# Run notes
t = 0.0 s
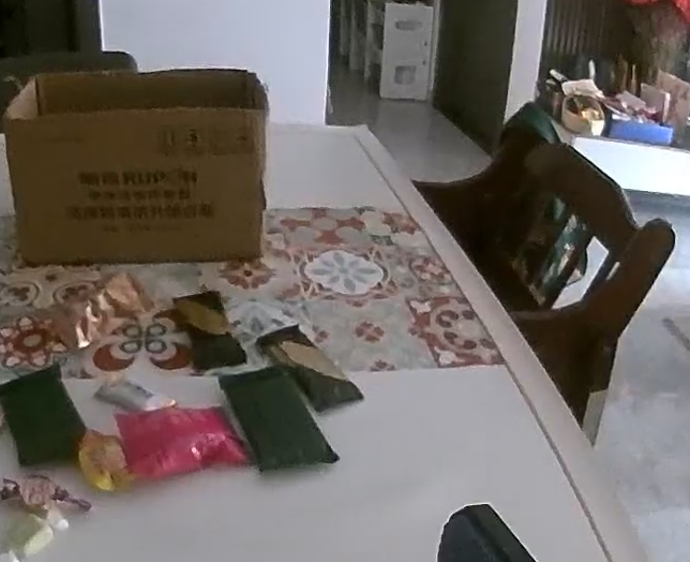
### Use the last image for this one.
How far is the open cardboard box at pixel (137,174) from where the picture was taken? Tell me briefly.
Looks like 54.6 cm.

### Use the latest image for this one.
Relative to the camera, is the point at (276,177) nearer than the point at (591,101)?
Yes.

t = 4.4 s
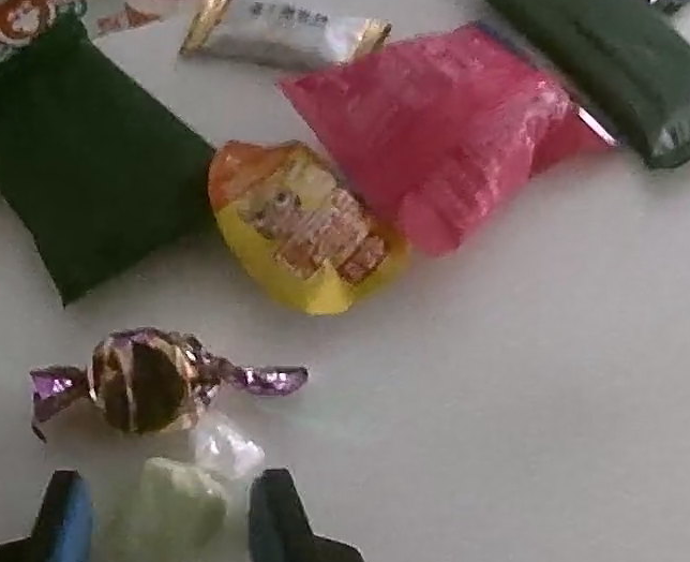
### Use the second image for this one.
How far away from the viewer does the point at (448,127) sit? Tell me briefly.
Around 14.0 cm.

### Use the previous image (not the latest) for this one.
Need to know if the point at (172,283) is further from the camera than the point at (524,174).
No.

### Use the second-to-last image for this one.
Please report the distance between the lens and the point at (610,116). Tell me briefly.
I'd estimate 238.2 cm.

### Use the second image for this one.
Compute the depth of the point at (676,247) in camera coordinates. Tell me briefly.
About 15.3 cm from the camera.

